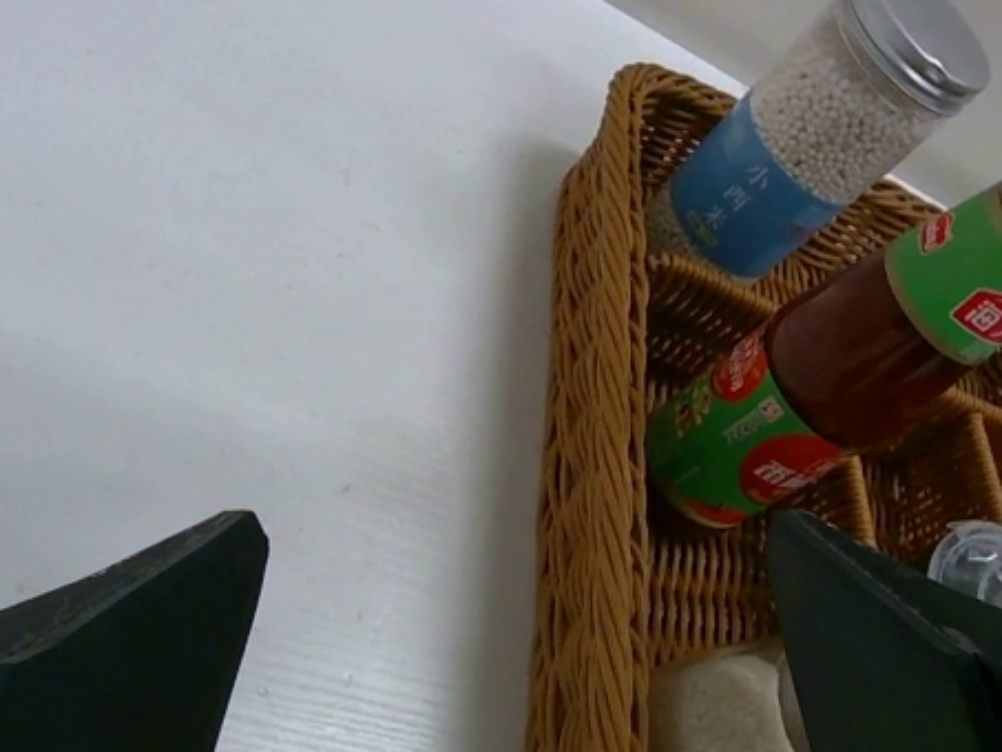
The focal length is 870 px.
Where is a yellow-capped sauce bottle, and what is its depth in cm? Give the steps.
Pixel: (832, 379)
Edge pixels: (878, 253), (958, 379)
Apparent size = sqrt((958 - 878)^2 + (379 - 253)^2) = 149 px
Physical size: about 4.2 cm
Depth = focal length * physical size / apparent size = 870 * 4.2 / 149 = 24.5 cm
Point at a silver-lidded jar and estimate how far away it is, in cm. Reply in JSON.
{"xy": [892, 58], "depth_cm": 27.7}
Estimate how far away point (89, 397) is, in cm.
25.4
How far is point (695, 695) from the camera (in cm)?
24.5
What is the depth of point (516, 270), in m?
0.367
